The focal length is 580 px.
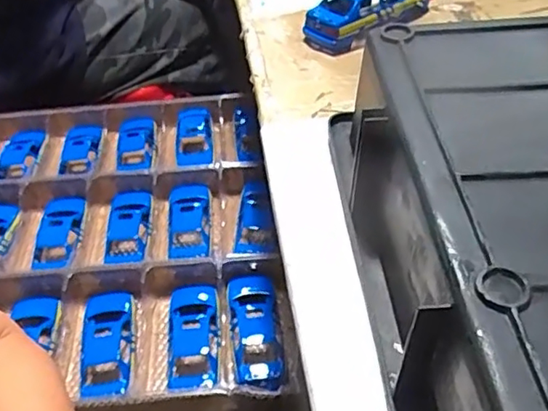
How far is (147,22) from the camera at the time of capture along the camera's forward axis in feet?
3.377

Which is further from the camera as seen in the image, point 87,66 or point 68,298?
point 87,66

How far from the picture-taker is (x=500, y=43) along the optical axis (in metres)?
0.351

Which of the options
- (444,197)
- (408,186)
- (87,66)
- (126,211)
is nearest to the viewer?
(444,197)

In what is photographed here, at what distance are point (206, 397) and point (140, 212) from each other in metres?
0.262

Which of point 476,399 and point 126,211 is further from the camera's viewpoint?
point 126,211

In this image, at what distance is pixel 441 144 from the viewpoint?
0.283m

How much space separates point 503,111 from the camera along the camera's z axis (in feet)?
1.009

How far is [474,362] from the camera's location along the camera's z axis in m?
0.211

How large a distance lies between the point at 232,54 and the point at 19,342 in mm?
895

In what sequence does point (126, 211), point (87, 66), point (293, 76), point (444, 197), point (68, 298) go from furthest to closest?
point (87, 66) > point (126, 211) > point (68, 298) > point (293, 76) > point (444, 197)

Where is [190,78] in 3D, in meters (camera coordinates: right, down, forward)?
(-0.160, -0.245, 1.115)

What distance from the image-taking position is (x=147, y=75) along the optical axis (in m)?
1.037

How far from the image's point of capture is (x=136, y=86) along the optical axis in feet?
3.378

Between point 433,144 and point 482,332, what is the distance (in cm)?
10.6

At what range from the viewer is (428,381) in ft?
0.841

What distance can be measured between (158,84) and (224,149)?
0.331m

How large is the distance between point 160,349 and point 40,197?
28.3cm

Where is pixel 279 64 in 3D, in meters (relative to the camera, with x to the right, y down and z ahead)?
(0.005, -0.128, 0.529)

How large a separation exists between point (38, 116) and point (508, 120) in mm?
706

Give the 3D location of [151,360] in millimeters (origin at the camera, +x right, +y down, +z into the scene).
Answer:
(-123, 156, 581)

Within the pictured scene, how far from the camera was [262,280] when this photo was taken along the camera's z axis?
62.1cm

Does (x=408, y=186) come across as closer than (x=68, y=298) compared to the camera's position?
Yes
